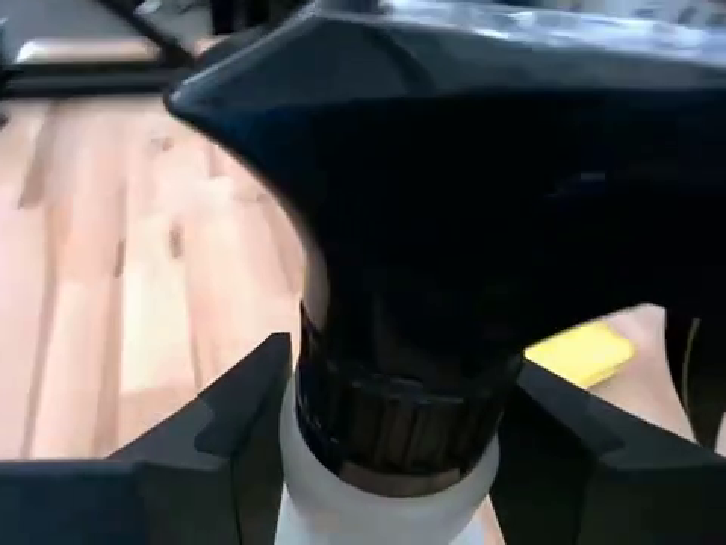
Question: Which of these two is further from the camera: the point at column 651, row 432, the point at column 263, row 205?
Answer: point at column 263, row 205

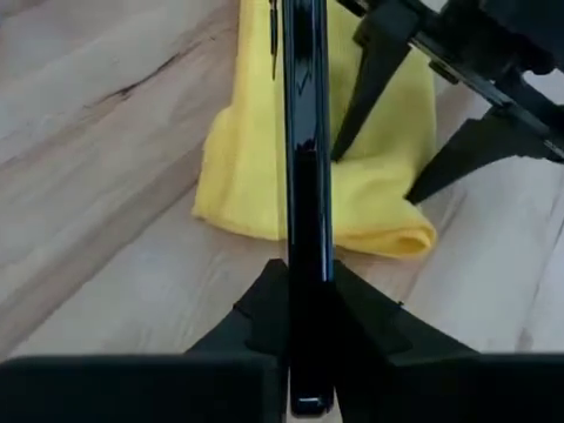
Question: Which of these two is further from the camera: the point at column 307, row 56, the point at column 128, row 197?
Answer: point at column 128, row 197

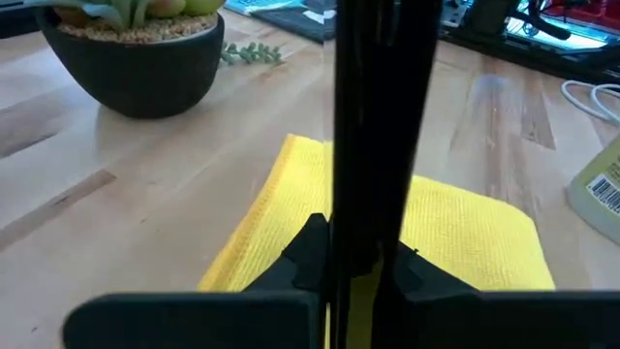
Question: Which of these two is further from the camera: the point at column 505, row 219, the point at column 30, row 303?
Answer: point at column 505, row 219

